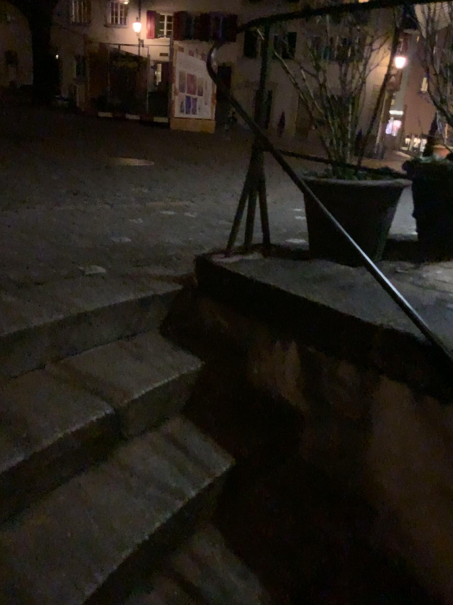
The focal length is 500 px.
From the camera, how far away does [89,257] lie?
230cm

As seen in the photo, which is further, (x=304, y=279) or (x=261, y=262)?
(x=261, y=262)

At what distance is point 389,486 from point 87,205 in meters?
2.68

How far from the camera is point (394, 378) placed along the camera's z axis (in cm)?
148

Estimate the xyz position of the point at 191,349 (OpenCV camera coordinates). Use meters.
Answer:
(-0.13, 0.21, 1.93)

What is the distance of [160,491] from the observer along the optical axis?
140 cm

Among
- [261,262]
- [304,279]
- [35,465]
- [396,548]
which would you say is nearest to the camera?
[35,465]

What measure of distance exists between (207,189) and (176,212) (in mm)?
989

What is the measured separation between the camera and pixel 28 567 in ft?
3.70

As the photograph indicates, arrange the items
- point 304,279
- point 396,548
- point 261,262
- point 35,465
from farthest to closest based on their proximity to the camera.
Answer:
point 261,262, point 304,279, point 396,548, point 35,465

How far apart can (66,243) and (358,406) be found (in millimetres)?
1649

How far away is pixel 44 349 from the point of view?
163cm

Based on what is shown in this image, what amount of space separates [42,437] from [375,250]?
153 cm

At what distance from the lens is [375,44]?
1850mm

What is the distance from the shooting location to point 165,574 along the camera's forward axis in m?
1.33

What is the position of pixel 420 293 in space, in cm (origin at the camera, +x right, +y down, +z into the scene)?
(74, -1, 189)

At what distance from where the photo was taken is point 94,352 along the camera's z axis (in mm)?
1787

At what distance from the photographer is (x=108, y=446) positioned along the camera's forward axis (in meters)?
1.50

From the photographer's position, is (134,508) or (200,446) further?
(200,446)

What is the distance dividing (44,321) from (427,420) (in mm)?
1215

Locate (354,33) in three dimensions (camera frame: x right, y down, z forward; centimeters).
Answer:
(49, -100, 190)

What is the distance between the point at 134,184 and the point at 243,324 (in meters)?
2.75

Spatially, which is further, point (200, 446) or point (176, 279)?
point (176, 279)
